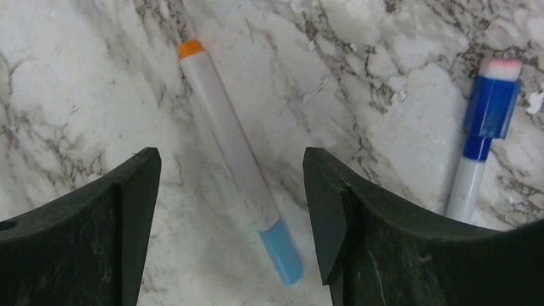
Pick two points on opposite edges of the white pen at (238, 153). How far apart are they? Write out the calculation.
True size ≈ 12.4 cm
Edges: (186, 41), (297, 281)
Size in pixels = √((297 − 186)² + (281 − 41)²) = 264 px
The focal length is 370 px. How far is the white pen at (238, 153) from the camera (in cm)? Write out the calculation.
Depth = focal length × true size ÷ size in pixels = 370 × 12.4 ÷ 264 = 17.4 cm
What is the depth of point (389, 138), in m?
0.159
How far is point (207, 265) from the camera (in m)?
0.192
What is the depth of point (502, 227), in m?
0.156
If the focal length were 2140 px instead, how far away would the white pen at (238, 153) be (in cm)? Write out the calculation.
Depth = focal length × true size ÷ size in pixels = 2140 × 12.4 ÷ 264 = 100.5 cm
